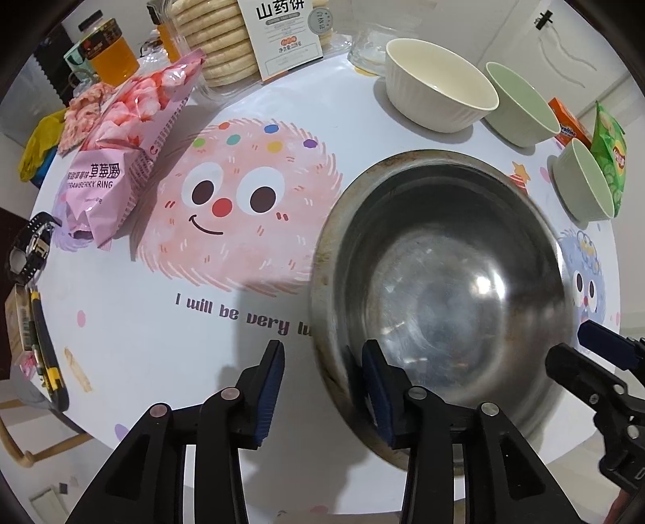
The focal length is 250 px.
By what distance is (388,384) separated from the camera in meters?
0.081

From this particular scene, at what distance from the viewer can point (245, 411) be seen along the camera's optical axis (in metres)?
0.070

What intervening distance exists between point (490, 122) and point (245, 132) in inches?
10.55

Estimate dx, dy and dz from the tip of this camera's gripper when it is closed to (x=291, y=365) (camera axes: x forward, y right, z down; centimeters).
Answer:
(2.7, -2.2, 2.0)

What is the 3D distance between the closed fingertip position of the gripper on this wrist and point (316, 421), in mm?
65

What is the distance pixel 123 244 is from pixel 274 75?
21.8cm

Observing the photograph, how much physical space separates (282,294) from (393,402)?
108 mm

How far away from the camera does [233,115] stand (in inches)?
7.15

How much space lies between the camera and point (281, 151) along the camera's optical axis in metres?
0.178

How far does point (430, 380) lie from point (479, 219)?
0.119 metres

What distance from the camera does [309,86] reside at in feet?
0.627

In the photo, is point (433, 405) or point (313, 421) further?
point (313, 421)

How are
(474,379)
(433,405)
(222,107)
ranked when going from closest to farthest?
(433,405) < (474,379) < (222,107)

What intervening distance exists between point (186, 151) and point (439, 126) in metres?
0.229

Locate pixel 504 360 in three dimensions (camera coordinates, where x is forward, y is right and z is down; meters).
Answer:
(0.144, 0.135, 0.057)

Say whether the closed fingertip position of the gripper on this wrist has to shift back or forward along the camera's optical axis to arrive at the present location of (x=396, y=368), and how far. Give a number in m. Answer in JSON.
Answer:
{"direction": "back", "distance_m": 0.040}

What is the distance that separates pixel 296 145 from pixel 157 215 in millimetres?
128

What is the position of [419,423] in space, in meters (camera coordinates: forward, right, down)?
(0.063, 0.029, 0.043)

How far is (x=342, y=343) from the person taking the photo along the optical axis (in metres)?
0.110

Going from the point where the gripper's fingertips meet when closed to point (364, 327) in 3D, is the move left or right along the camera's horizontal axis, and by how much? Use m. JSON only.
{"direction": "right", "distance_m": 0.025}

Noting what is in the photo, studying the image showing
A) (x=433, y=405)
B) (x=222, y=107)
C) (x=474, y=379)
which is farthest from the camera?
(x=222, y=107)

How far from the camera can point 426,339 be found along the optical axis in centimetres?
15.5

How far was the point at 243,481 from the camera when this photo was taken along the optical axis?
0.142 meters

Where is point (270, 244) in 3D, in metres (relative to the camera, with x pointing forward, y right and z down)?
(0.168, -0.037, -0.027)

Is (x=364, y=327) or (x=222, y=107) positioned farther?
(x=222, y=107)

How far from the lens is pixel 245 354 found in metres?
0.157

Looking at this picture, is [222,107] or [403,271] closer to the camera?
[403,271]
